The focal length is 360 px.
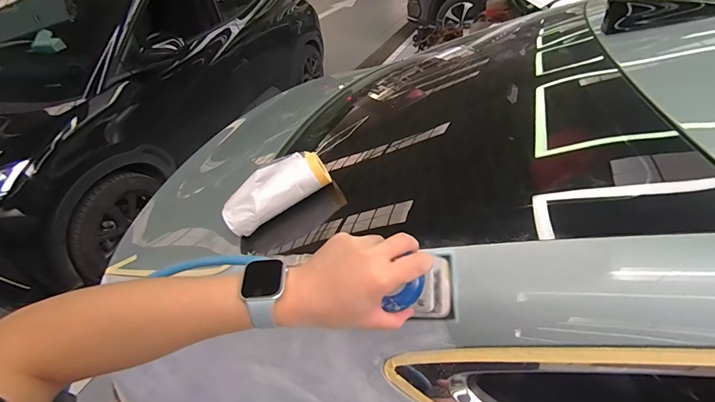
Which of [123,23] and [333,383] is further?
[123,23]

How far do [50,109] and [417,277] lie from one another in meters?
1.960

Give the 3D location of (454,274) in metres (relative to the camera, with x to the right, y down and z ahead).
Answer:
(0.112, 0.086, 0.422)

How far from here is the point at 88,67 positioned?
178.7 centimetres

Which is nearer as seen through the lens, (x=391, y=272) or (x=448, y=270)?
(x=391, y=272)

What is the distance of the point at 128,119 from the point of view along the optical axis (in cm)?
209.9

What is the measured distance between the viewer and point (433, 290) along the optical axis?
1.365 ft

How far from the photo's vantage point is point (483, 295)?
408mm

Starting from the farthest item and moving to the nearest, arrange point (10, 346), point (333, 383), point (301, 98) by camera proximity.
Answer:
point (301, 98)
point (333, 383)
point (10, 346)

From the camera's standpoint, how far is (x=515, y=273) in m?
0.401

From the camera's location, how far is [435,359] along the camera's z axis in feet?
1.385

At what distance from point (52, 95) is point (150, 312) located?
196.7 cm

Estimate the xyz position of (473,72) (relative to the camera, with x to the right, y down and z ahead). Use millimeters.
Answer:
(446, -496, 1406)

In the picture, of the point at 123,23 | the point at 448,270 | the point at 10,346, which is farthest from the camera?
the point at 123,23

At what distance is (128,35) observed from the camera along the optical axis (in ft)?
6.560

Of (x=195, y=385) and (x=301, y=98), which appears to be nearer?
(x=195, y=385)

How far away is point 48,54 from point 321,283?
2521 mm

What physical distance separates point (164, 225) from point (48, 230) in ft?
3.793

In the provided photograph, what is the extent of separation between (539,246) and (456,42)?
120.1cm

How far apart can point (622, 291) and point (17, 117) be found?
6.937ft

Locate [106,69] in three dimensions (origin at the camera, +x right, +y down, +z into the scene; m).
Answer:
(-1.269, -0.667, 1.844)

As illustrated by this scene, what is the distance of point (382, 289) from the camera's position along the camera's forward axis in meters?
0.339

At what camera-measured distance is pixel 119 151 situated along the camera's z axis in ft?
6.002
